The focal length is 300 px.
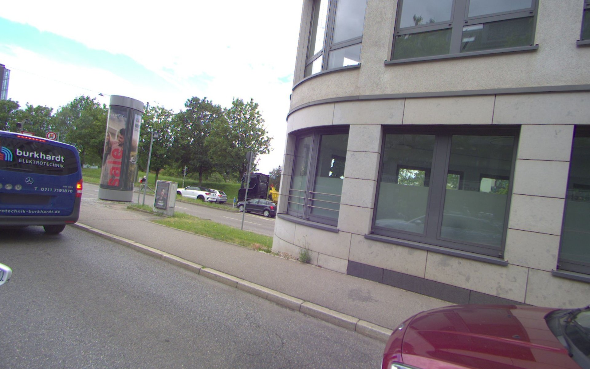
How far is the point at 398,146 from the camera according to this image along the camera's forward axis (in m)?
8.03

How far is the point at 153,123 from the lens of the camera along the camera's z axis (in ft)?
121

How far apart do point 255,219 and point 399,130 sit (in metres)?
18.8

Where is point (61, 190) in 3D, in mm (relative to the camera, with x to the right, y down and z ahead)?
(-4461, -39, 5755)

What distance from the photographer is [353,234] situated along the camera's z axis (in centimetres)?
573

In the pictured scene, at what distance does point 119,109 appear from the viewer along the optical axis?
14.2 m

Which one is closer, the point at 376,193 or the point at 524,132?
the point at 524,132

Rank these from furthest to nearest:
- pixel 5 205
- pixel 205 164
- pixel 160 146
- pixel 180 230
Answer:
pixel 205 164, pixel 160 146, pixel 180 230, pixel 5 205

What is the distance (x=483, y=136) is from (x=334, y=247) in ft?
10.3

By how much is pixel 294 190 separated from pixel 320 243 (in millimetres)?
1828

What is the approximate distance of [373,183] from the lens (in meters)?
5.58

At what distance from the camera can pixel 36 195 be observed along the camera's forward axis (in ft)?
17.9

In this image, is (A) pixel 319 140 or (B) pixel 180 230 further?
(B) pixel 180 230

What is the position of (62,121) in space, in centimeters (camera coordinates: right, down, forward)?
(-4074, -1198, 5287)

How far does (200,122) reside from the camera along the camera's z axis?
133 feet

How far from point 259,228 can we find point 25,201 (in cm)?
1486

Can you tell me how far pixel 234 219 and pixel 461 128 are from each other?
18.2 meters

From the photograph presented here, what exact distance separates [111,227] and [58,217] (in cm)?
178

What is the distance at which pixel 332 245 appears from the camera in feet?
19.4

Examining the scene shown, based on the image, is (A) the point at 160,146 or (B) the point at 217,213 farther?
(A) the point at 160,146

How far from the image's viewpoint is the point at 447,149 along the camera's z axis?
5.18 m

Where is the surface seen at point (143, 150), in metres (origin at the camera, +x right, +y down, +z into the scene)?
(-19.72, -5.29, 39.16)

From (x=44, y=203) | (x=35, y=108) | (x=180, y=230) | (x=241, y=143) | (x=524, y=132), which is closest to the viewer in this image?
(x=524, y=132)
